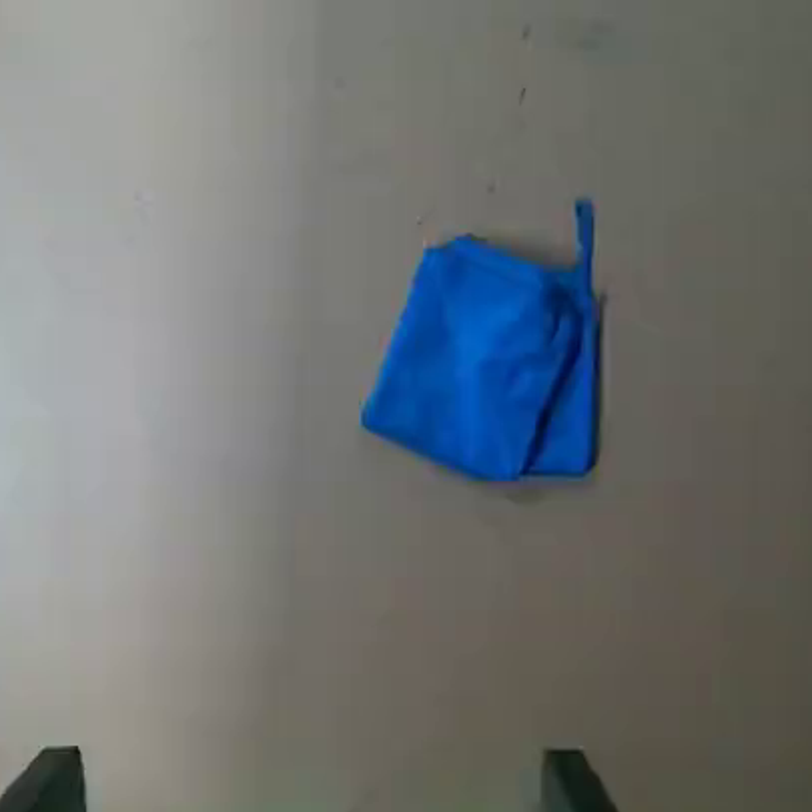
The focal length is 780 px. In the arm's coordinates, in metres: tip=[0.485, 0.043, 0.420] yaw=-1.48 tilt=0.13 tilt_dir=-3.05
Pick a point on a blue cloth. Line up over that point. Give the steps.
Blue cloth: pixel (486, 389)
Where the gripper would land: (351, 417)
Offset right in the picture: about 0.093 m
Offset up in the picture: about 0.022 m
Picture right, in the arm's axes = (cos(yaw), sin(yaw)) = (cos(-1.48), sin(-1.48)) = (0.091, -0.996)
Picture up, in the arm's axes = (-sin(yaw), cos(yaw)) = (0.996, 0.091)
Move = offset right * picture right + offset up * picture up = 0.093 * (0.091, -0.996) + 0.022 * (0.996, 0.091) = (0.030, -0.091) m
Goal = tip + move = (0.485, 0.043) + (0.030, -0.091) = (0.515, -0.048) m
Length of the move = sqrt(0.030^2 + (-0.091)^2) = 0.096 m
Lined up before moving (within 0.02 m)? 0.096 >= 0.02, so no
